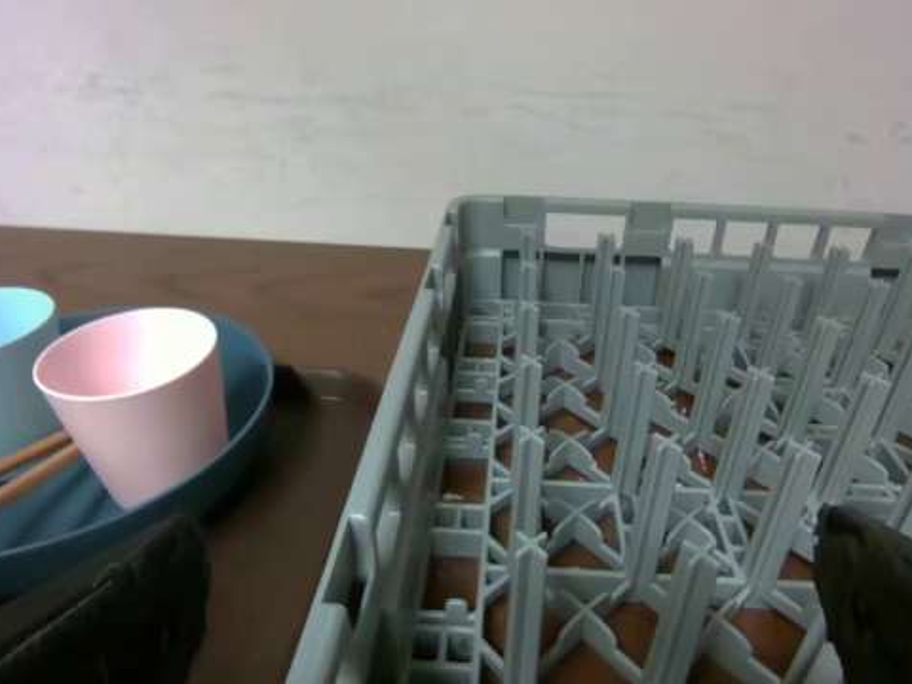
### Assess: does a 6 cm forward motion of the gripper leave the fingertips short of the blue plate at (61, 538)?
Yes

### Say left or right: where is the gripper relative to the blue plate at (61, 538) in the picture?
Right

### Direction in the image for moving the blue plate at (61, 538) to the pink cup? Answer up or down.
Up

